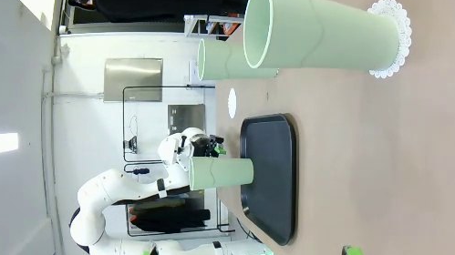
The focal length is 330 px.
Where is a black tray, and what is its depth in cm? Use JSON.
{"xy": [267, 137], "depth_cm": 73.0}
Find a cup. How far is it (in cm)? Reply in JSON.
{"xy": [294, 28], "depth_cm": 27.8}
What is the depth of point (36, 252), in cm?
324.3
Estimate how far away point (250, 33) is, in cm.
34.6
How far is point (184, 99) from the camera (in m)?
4.45
